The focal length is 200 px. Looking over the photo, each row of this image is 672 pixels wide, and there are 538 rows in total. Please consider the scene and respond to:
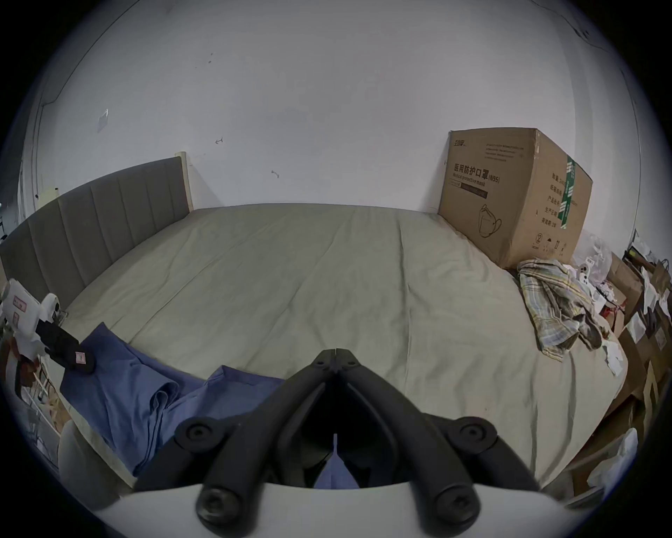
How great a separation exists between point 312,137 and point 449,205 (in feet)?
2.57

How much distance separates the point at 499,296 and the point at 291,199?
3.358 ft

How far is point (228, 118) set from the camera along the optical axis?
758 millimetres

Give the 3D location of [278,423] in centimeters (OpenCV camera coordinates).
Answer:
(-1.9, 5.1, 5.1)

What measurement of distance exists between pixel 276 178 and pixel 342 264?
0.74m

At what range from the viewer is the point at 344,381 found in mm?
80

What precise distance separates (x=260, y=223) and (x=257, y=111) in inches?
24.90

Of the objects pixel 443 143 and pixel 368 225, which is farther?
pixel 443 143

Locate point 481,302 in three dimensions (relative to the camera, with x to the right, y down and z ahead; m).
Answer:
(0.339, 0.077, 0.378)

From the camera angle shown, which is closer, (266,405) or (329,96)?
(266,405)

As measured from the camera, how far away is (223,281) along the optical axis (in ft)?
1.34

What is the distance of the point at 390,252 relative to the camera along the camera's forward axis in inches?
22.00

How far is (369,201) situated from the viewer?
1.03 meters

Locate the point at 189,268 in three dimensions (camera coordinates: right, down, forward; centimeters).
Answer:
(-39.4, -0.3, 44.5)

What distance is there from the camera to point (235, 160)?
0.89 m

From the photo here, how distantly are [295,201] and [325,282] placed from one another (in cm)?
75.5

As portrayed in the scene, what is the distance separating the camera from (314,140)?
85.8 cm

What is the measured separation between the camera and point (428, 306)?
368 millimetres

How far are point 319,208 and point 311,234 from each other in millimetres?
342

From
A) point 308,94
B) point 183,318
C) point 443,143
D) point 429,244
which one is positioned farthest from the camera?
point 443,143

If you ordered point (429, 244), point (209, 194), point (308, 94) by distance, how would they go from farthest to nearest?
point (209, 194), point (308, 94), point (429, 244)

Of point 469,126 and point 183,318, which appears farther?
point 469,126

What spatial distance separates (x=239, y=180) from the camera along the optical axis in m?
0.95
